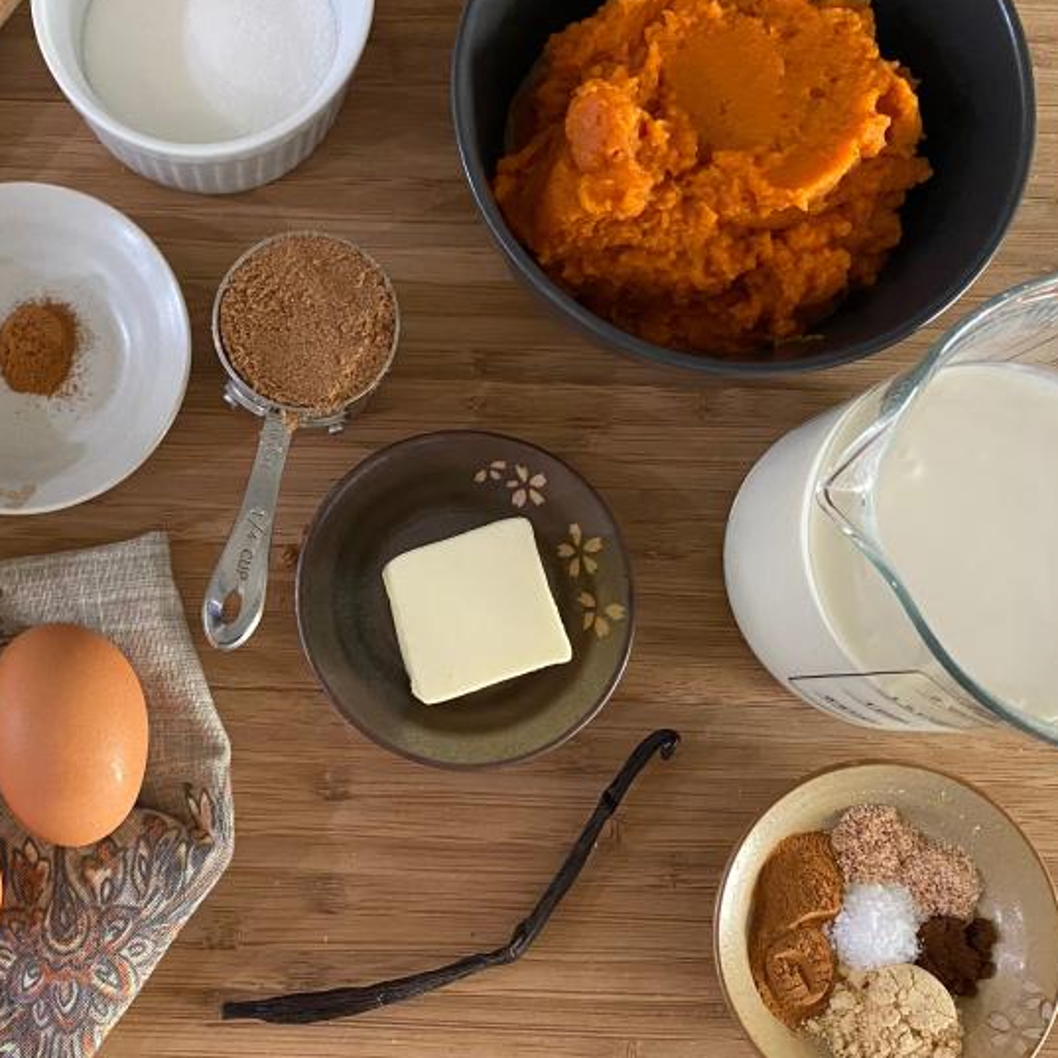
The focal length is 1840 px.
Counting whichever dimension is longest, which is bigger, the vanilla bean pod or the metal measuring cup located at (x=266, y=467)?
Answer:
vanilla bean pod
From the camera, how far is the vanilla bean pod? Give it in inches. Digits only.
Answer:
19.2
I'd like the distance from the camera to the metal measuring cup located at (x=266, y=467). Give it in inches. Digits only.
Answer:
19.3
